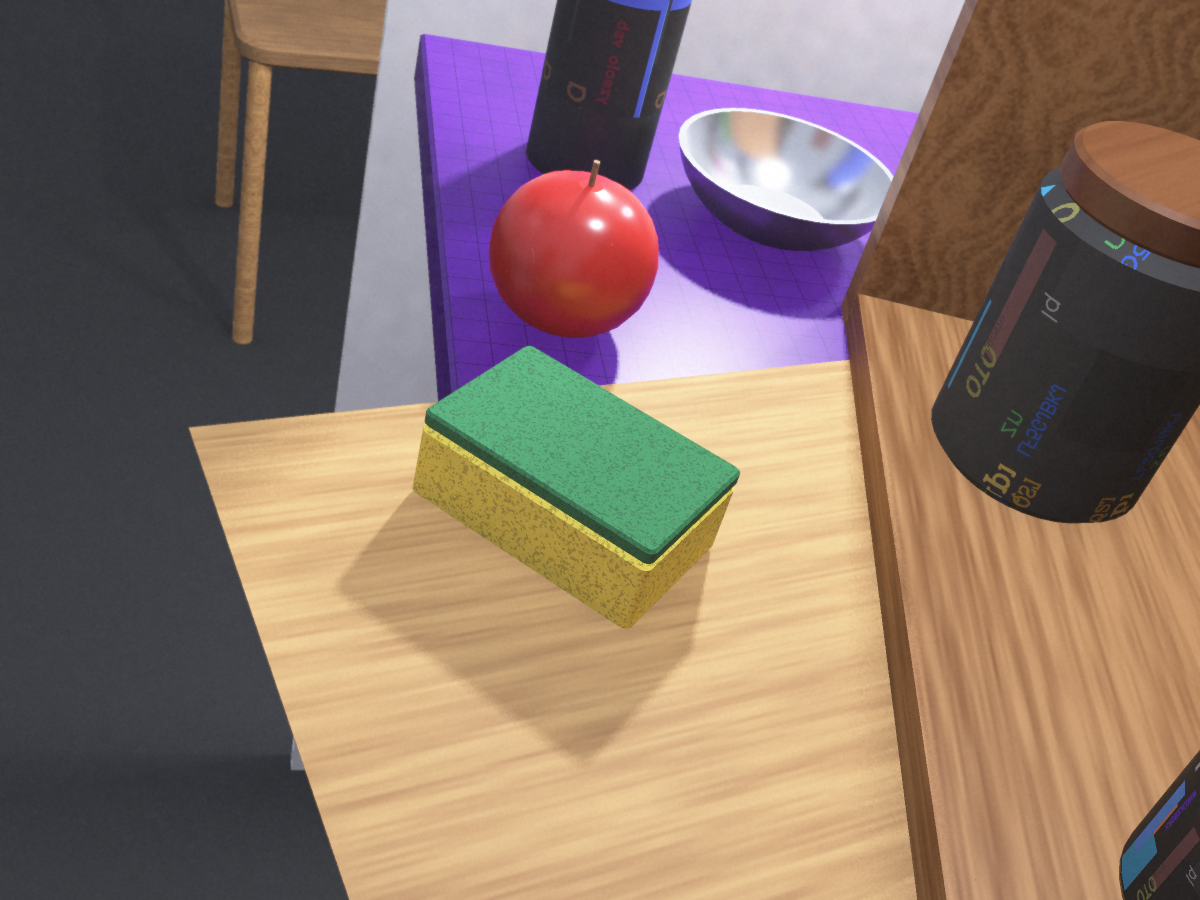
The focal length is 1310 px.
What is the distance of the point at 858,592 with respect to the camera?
449 millimetres

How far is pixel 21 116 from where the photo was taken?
2.244 meters

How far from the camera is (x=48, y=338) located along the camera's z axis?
5.945 ft

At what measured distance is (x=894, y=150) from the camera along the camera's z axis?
75.0 centimetres

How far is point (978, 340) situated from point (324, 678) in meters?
0.256

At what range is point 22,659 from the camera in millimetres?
1399

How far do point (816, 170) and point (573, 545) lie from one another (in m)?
0.337

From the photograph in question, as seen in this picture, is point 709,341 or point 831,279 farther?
point 831,279

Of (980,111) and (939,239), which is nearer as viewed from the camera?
(980,111)

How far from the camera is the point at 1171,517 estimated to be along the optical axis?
1.627 feet

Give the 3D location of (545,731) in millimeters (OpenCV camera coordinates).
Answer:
(-16, 80, 373)

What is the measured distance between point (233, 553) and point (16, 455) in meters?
1.374

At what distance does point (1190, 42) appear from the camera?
0.497 meters

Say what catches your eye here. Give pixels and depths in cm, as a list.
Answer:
- sponge [574, 482]: 40.4 cm

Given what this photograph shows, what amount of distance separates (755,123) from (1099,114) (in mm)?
193

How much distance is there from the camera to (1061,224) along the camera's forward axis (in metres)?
0.425

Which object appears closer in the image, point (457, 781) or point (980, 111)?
point (457, 781)

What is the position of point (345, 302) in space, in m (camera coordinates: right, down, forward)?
(-0.396, -0.229, 2.038)
